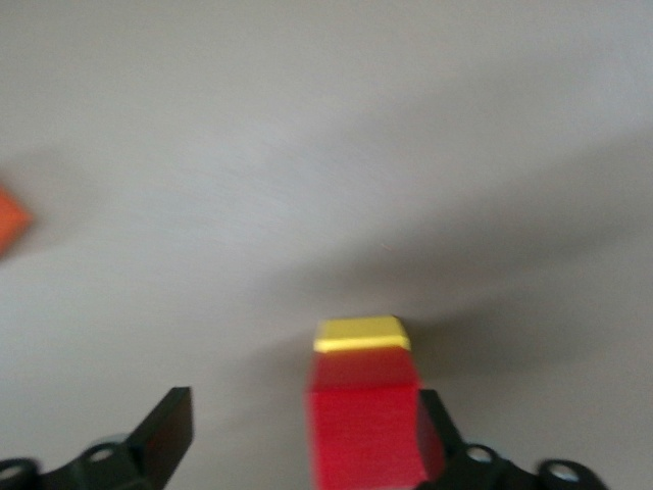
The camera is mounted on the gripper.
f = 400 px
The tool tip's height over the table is 10.2 cm.
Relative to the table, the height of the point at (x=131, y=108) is 0.0 cm.
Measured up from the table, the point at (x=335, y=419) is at 9.0 cm.
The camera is 25.9 cm above the table.
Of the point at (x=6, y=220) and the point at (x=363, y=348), the point at (x=363, y=348) is higher.
